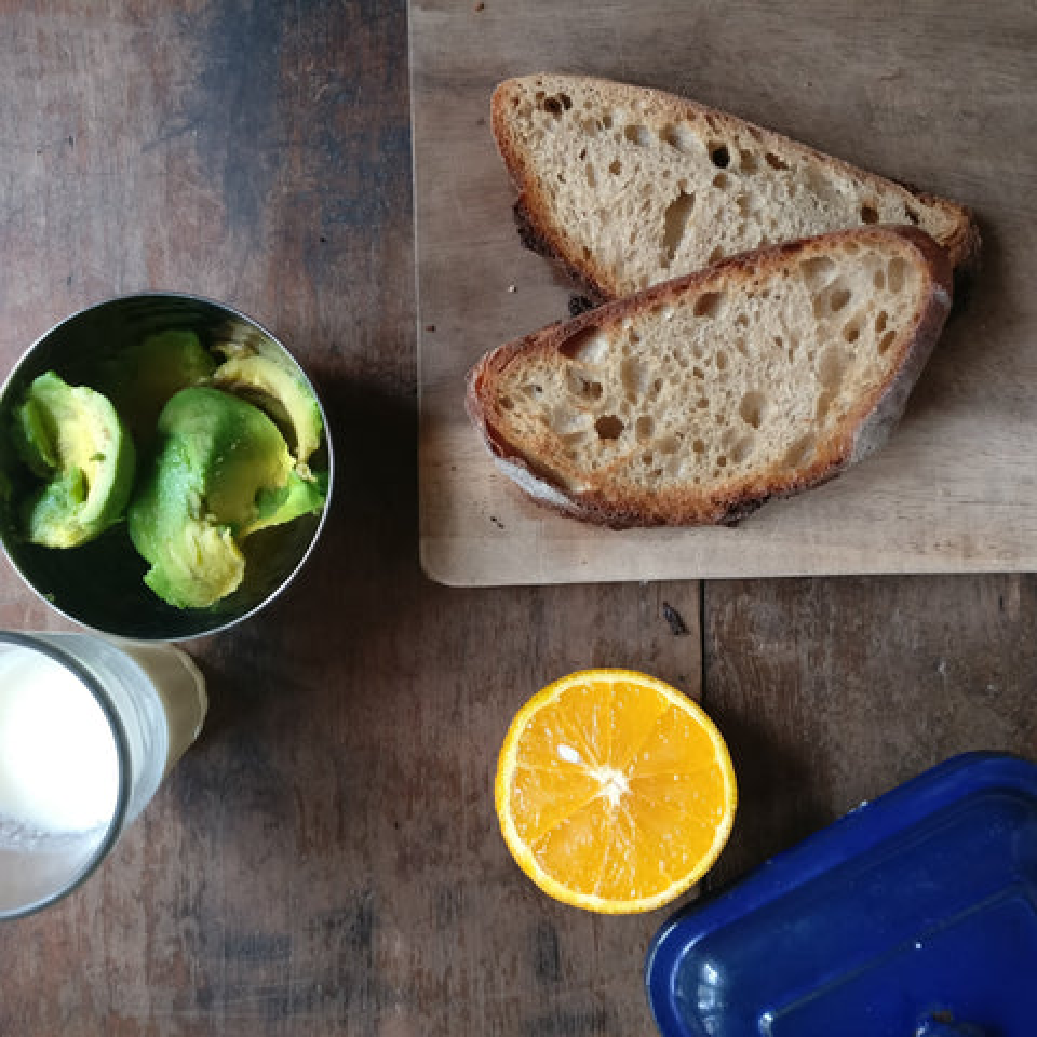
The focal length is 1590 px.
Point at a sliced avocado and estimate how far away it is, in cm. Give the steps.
Pixel: (206, 493)
Edge pixels: (176, 605), (232, 396)
Size in pixels = √((232 - 176)² + (605 - 396)²) = 216 px
Actual size ≈ 6.2 cm
Depth = focal length · actual size / size in pixels = 1590 · 6.2 / 216 = 45.6 cm
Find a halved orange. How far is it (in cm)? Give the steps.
Pixel: (614, 791)
Edge pixels: (554, 683), (675, 897)
Size in pixels = √((675 - 554)² + (897 - 683)²) = 246 px
Actual size ≈ 7.6 cm
Depth = focal length · actual size / size in pixels = 1590 · 7.6 / 246 = 49.1 cm
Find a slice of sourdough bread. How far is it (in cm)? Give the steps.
Pixel: (677, 182)
Edge pixels: (500, 152), (975, 230)
Size in pixels = √((975 - 500)² + (230 - 152)²) = 481 px
Actual size ≈ 15.1 cm
Depth = focal length · actual size / size in pixels = 1590 · 15.1 / 481 = 49.9 cm
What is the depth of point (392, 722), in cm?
51.9
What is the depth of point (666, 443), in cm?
49.6
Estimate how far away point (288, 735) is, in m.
0.520
